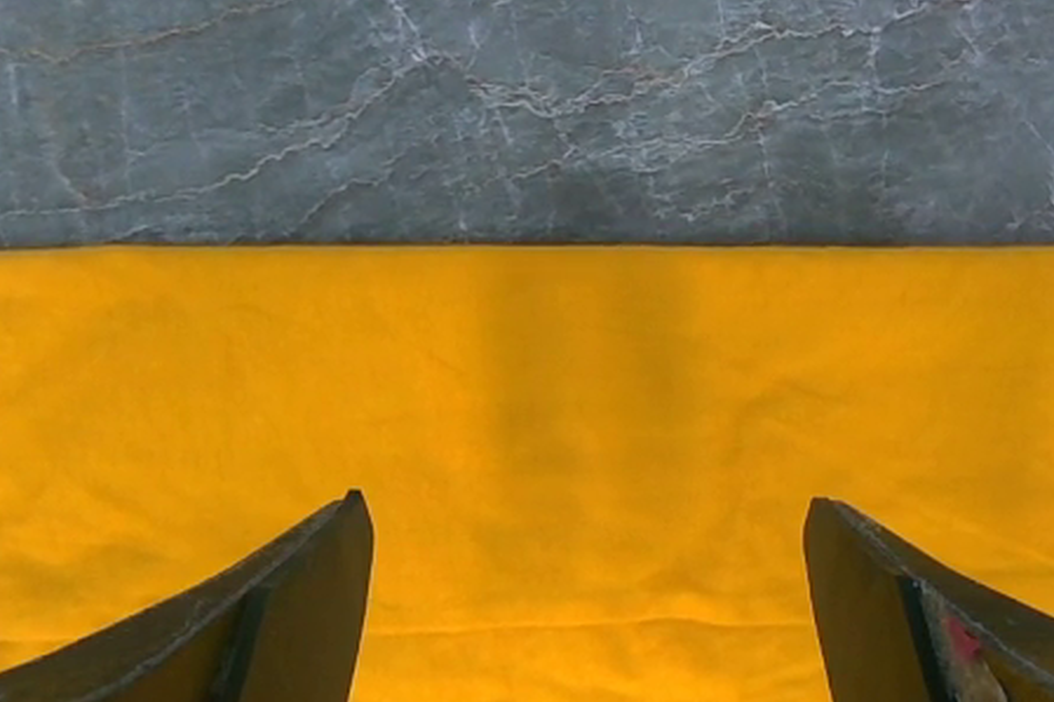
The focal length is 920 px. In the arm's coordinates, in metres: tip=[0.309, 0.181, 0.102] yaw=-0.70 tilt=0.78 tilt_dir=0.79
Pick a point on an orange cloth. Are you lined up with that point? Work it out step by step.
Orange cloth: at (590, 440)
Spot straight below the gripper: (563, 448)
Error right in the picture ≈ 0.007 m
Error up in the picture ≈ 0.002 m
Picture right, in the arm's axes = (cos(yaw), sin(yaw)) = (cos(-0.70), sin(-0.70)) = (0.765, -0.644)
Picture up, in the arm's axes = (-sin(yaw), cos(yaw)) = (0.644, 0.765)
Move = error right · picture right + error up · picture up = 0.007 · (0.765, -0.644) + 0.002 · (0.644, 0.765) = (0.007, -0.003) m
Target = tip + move = (0.309, 0.181) + (0.007, -0.003) = (0.316, 0.178) m
Length of the move = √(0.007² + (-0.003)²) = 0.008 m
Lined up (within 0.02 m)? 0.008 < 0.02, so yes
